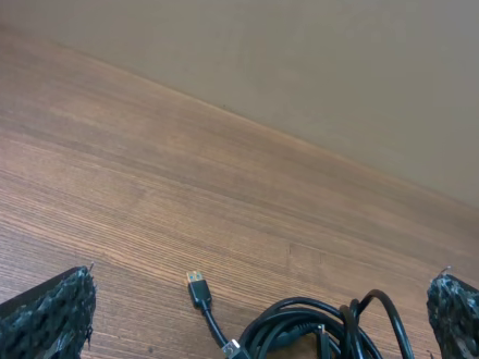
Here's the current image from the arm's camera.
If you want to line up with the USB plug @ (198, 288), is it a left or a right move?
Left
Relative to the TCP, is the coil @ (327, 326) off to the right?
Yes
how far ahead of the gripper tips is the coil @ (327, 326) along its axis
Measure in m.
0.116 metres
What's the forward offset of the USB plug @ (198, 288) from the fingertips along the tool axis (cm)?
14.0 centimetres
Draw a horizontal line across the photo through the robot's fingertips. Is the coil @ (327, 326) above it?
No
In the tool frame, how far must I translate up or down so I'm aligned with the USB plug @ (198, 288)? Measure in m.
Down by 0.143 metres
